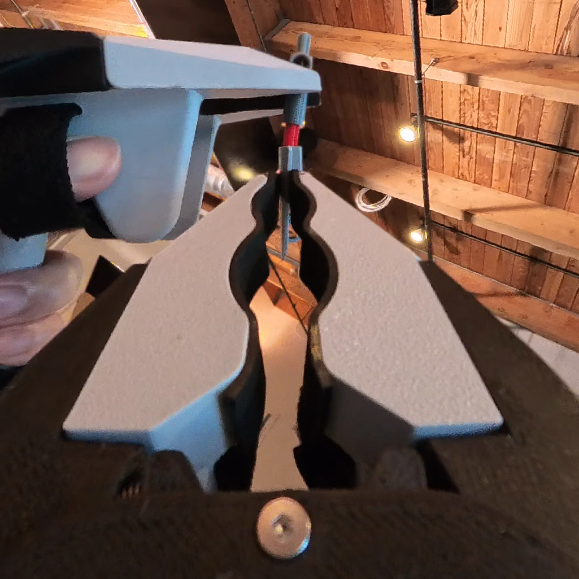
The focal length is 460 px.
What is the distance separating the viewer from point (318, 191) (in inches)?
4.58

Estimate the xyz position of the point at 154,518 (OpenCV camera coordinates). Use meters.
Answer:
(-0.015, 0.025, 0.056)

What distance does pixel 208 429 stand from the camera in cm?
7.3

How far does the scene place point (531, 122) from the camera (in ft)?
8.951

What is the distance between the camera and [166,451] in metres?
0.067

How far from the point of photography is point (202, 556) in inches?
2.12

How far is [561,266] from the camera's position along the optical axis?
3681 millimetres

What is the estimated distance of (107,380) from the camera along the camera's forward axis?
74mm

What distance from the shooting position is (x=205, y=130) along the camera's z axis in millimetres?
156

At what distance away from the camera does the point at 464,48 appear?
2.508m
